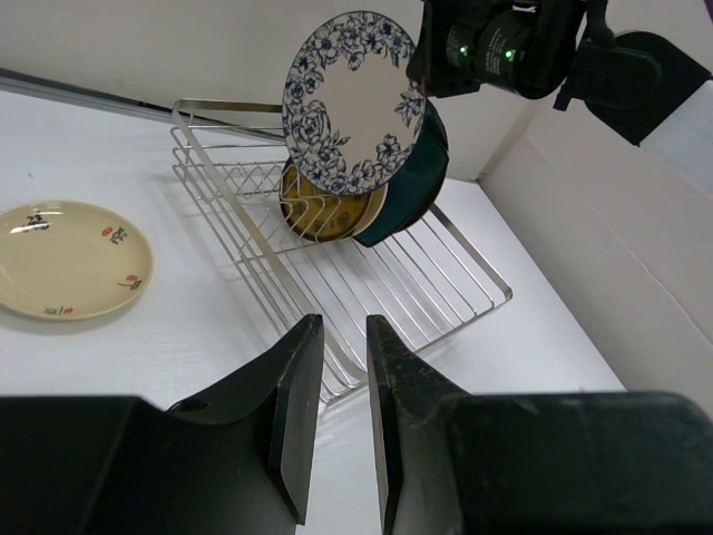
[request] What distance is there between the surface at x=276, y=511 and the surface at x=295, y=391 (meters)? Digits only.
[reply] 0.024
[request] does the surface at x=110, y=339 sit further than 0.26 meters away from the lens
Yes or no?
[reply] yes
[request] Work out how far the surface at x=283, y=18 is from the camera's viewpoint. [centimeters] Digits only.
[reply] 63.3
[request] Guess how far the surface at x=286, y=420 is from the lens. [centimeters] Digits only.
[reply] 8.4
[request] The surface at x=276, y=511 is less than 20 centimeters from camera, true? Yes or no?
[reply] yes
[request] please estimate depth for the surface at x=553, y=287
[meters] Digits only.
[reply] 0.938
